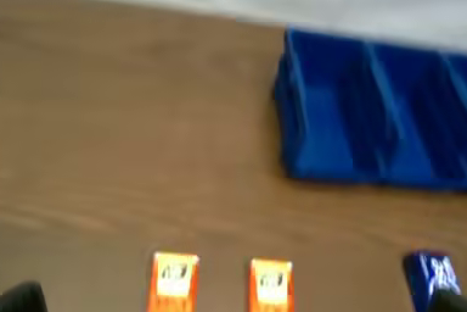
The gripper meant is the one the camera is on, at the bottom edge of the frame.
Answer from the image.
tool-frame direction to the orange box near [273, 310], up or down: down
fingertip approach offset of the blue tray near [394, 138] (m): 0.29
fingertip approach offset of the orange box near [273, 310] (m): 0.17
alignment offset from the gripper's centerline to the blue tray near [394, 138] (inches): right 6 and down 3
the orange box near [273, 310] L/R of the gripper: right
